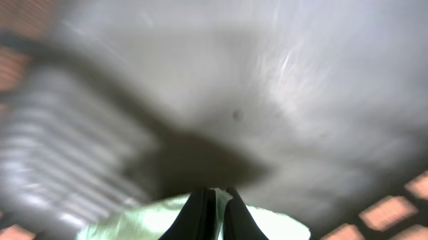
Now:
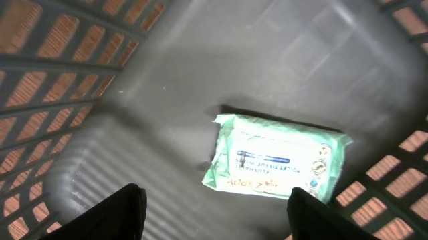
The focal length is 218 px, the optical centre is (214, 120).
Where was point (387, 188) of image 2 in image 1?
out of view
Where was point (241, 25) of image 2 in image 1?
out of view
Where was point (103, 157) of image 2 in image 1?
[66, 136]
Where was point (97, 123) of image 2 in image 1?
[46, 85]
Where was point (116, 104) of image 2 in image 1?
[72, 54]
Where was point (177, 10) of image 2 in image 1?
out of view
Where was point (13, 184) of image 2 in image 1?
out of view
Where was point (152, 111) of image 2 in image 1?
[132, 64]
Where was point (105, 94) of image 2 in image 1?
[49, 35]
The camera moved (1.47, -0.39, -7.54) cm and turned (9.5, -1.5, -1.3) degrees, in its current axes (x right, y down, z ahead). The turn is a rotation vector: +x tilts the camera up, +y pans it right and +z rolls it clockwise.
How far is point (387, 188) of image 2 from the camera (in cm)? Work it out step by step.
Match in image 1: out of view, so can't triangulate
Estimated depth ≈ 17.8 cm
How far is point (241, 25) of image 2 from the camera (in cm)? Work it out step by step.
Match in image 1: out of view, so can't triangulate
Estimated depth ≈ 19.5 cm
